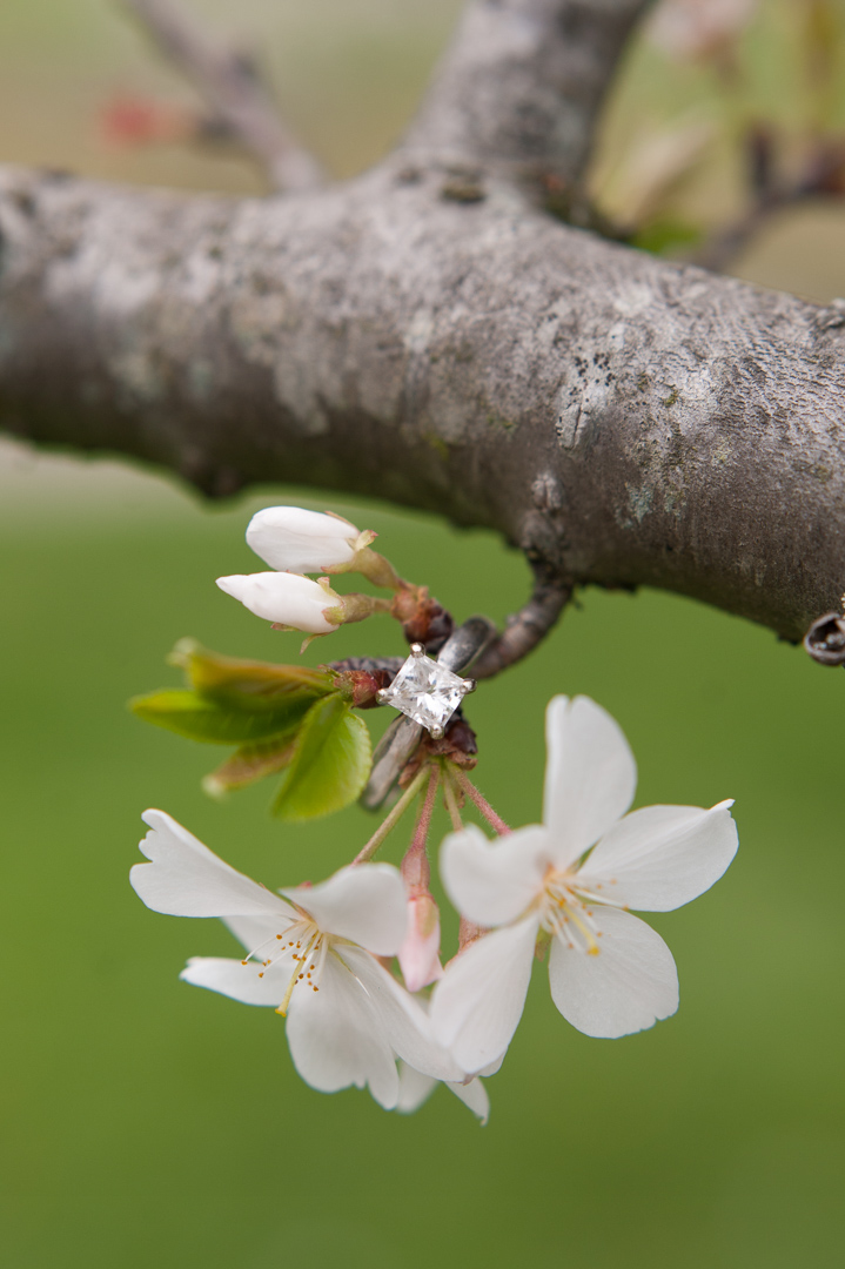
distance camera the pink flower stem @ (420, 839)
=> The pink flower stem @ (420, 839) sits about 12.7 cm away.
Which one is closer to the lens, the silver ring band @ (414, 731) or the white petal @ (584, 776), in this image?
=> The white petal is the nearer one.
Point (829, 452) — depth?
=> The depth is 11.9 cm.
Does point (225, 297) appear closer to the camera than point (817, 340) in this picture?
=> no
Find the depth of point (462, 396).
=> Close to 15.0 cm.
